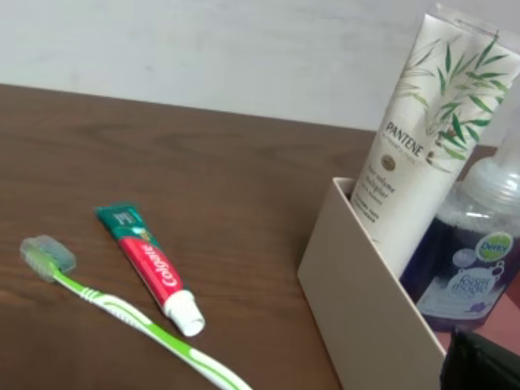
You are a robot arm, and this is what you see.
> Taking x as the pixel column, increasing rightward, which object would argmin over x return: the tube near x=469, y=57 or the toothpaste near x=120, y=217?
the toothpaste
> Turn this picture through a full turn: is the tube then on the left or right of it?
right
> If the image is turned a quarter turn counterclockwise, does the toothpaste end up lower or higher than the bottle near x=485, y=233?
lower
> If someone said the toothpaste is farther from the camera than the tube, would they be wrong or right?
right
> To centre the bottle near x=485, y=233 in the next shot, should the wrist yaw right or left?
right
